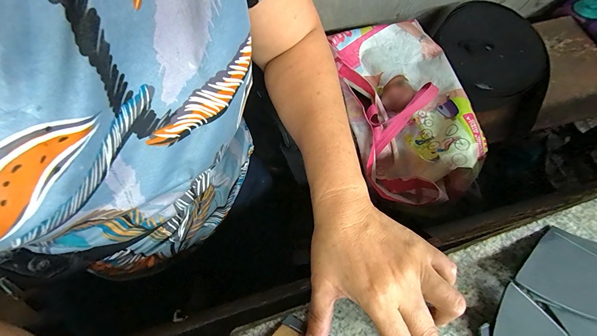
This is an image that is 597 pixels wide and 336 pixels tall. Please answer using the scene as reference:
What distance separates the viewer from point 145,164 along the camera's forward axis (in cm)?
23.4

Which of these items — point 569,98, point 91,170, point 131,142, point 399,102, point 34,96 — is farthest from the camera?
point 569,98

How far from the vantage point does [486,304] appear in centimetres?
23.1

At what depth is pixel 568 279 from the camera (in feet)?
0.747

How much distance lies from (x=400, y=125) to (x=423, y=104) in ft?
0.165

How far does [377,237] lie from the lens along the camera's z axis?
0.701 ft

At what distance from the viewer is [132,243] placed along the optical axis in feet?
1.059

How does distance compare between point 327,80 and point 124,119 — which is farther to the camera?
point 327,80

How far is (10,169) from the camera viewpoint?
163 mm

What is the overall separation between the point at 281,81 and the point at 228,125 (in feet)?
0.260

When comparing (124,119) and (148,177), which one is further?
(148,177)

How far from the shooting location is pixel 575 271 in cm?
23.1

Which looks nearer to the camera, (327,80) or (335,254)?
(335,254)

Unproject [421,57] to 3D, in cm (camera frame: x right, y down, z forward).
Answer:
(24.2, -21.6, 51.2)

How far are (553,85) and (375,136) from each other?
0.491 m

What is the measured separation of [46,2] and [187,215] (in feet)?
0.811

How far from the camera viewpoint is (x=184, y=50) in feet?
0.634

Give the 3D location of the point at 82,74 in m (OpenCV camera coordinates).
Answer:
(-0.124, -0.053, 0.149)

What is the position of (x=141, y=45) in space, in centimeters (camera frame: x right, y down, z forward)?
(-10.7, -8.3, 17.8)

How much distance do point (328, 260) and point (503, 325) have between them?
0.155 metres

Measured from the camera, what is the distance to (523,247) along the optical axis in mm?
245

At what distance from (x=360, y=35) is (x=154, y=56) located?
429 mm

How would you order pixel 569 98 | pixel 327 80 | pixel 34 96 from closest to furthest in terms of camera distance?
pixel 34 96, pixel 327 80, pixel 569 98
